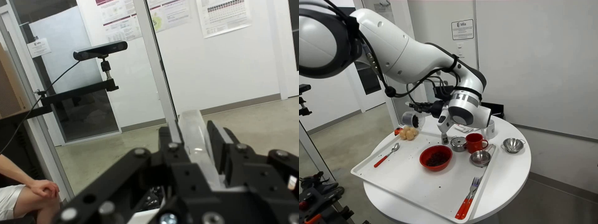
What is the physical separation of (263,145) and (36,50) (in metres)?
3.308

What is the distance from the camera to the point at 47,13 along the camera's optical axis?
3.220 metres

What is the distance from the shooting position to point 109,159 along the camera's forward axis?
3026 mm

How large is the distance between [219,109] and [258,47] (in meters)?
0.967

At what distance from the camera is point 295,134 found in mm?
2281

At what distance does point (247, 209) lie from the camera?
0.088m

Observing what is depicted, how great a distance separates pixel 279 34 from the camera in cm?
291.1

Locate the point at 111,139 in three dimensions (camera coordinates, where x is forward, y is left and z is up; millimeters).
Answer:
(3794, 633, -458)

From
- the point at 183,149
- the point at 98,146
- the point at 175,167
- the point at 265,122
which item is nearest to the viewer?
the point at 175,167

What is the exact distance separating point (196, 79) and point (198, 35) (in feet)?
1.933

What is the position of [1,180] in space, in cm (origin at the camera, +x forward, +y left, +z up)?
(143.4, 92.7, -43.1)

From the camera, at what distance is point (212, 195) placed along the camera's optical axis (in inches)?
3.37

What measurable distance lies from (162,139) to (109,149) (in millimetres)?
3337

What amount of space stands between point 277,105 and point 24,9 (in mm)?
3762

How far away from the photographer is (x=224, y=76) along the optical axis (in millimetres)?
3180

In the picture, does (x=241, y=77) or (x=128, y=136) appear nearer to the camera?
(x=241, y=77)

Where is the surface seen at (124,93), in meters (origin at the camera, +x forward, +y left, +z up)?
(3.442, 0.382, 0.279)

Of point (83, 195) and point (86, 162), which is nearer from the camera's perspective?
point (83, 195)

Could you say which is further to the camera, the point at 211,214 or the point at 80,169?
the point at 80,169

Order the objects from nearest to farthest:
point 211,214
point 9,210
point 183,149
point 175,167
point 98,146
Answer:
point 211,214 → point 175,167 → point 183,149 → point 9,210 → point 98,146

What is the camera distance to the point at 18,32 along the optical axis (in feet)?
10.871

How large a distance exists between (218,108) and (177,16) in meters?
1.400

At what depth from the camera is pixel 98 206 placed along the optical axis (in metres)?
0.085
